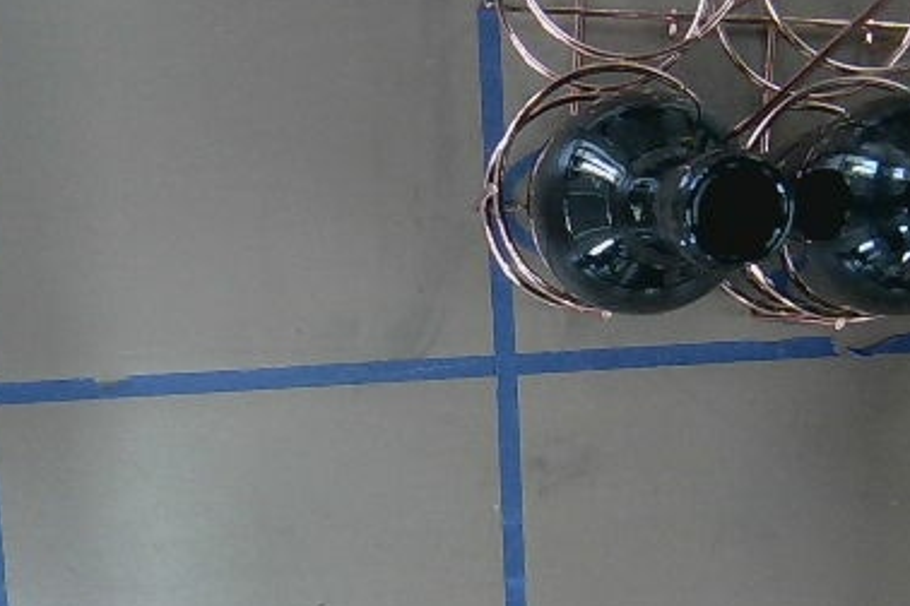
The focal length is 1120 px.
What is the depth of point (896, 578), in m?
0.54
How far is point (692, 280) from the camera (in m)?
0.35
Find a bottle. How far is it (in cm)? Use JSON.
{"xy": [648, 212], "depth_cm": 30.6}
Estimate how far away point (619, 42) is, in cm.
50.2
